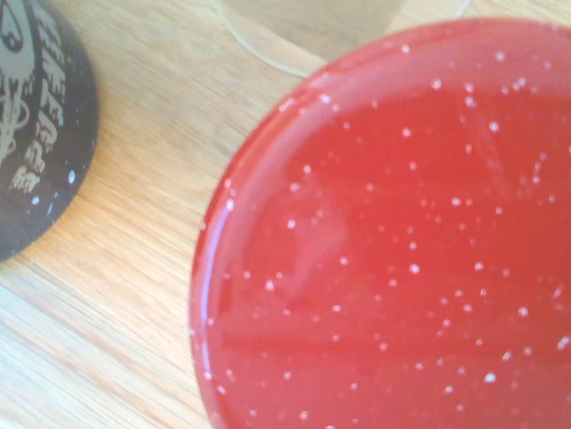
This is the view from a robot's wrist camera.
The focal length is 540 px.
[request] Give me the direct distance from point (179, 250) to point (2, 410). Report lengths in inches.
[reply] About 2.8 inches.
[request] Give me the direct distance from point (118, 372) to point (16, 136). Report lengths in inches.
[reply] About 2.9 inches.
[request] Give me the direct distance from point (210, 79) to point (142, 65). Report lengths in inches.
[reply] About 0.9 inches.
